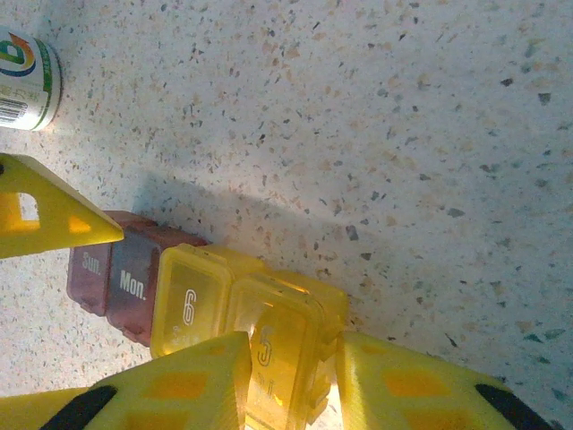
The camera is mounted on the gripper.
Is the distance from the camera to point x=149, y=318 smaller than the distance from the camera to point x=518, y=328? No.
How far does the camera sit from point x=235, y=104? 12.5 centimeters.
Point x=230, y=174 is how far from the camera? 12.7 centimeters.
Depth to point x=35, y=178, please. 8.7 centimeters.
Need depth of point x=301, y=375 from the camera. 8.7 centimeters.
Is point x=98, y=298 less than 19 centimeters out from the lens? Yes.
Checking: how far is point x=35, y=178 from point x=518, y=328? 12.3 centimeters.
